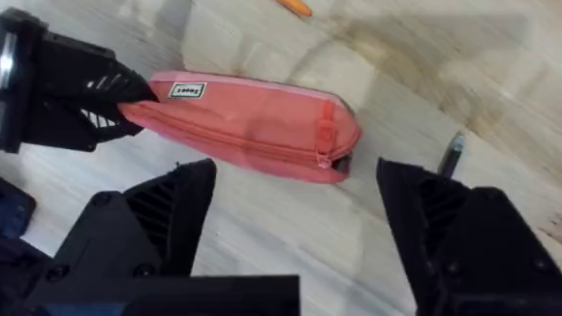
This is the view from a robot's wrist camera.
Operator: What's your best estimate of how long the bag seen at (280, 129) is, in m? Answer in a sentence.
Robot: In real life, the bag seen at (280, 129) is about 0.200 m long.
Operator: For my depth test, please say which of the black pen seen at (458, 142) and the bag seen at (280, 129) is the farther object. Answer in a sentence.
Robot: Of the black pen seen at (458, 142) and the bag seen at (280, 129), the camera is farther from the black pen.
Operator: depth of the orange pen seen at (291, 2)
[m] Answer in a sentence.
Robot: The z-distance from the camera to the orange pen seen at (291, 2) is 0.352 m.
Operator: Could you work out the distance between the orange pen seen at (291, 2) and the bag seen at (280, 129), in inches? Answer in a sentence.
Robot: As the crow flies, the orange pen seen at (291, 2) to the bag seen at (280, 129) is 5.2 in.
